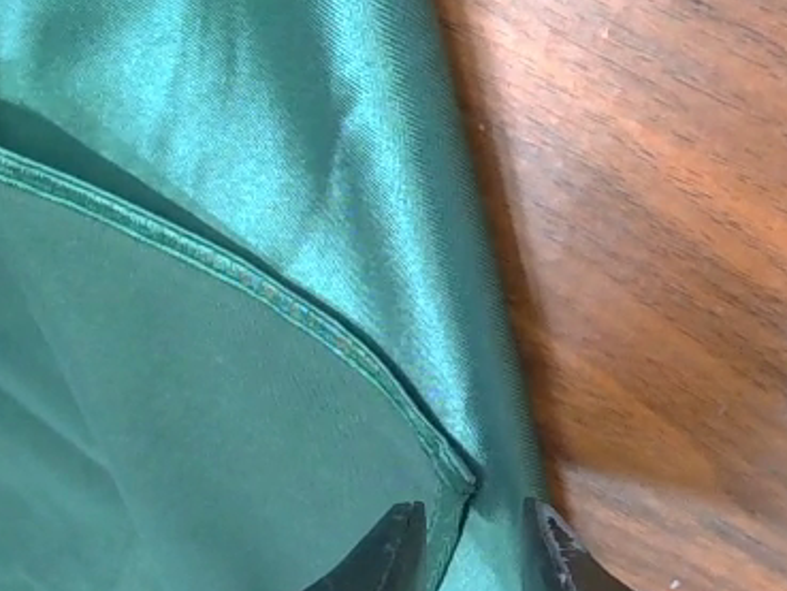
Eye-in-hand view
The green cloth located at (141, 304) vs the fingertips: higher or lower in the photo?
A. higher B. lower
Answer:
A
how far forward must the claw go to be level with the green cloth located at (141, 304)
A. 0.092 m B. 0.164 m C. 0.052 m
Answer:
C
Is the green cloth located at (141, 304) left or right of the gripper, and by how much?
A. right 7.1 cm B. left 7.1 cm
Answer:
B
